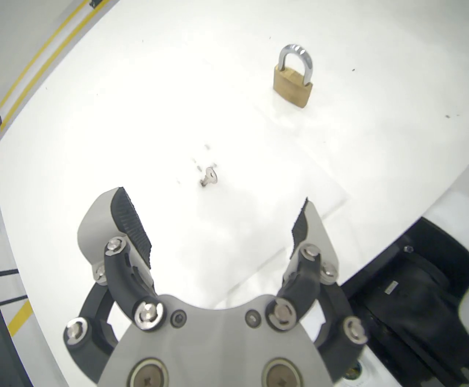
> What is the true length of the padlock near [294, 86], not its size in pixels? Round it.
Approx. 6 centimeters.
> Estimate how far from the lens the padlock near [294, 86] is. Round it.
Approx. 18 centimeters.
